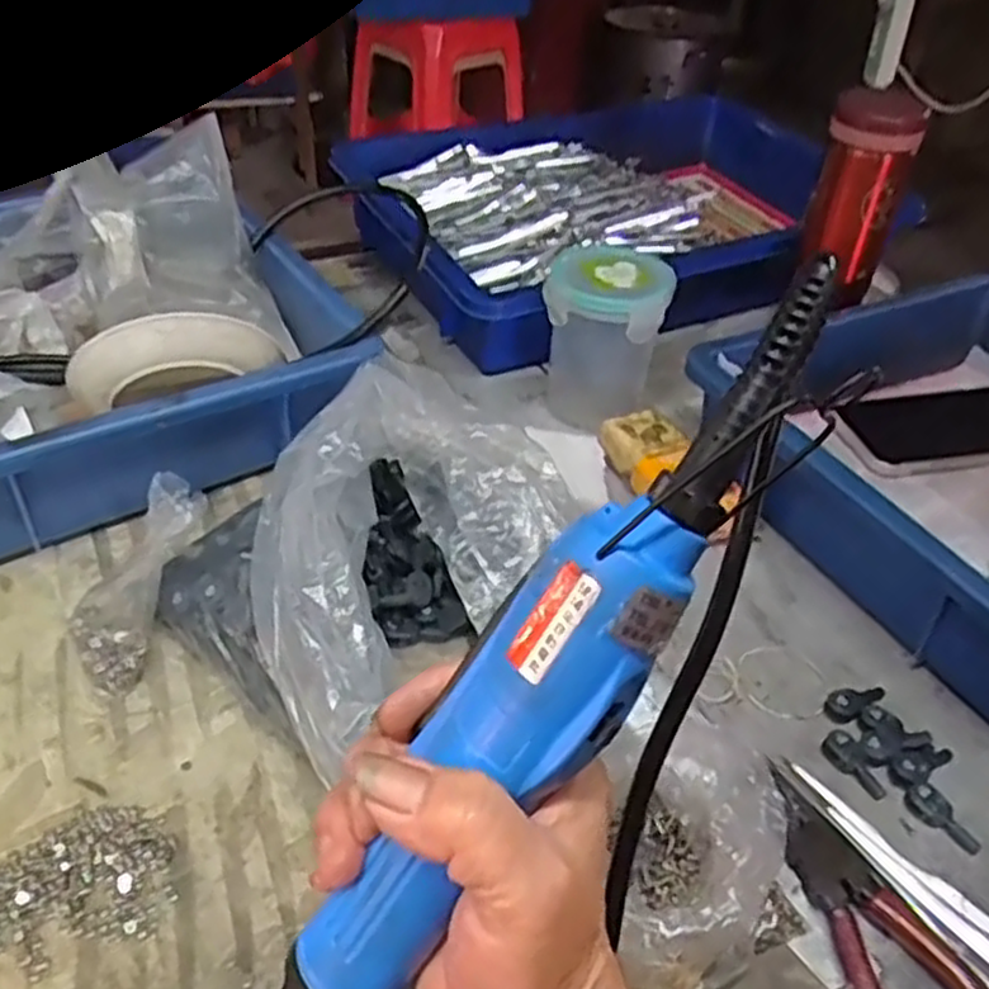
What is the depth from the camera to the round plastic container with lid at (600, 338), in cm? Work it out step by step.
Edges: (592, 244), (592, 431)
Real size across the view ≈ 12.7 cm
Size in the image = 431 - 244 = 187 px
Focal length ≈ 910 px
Distance from the camera = focal length * real size / size in the image = 910 * 12.7 / 187 = 61.8 cm
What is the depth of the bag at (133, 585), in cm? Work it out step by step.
Edges: (179, 477), (92, 683)
Real size across the view ≈ 11.1 cm
Size in the image = sqrt((179 - 92)^2 + (683 - 477)^2) = 224 px
Distance from the camera = focal length * real size / size in the image = 910 * 11.1 / 224 = 45.1 cm
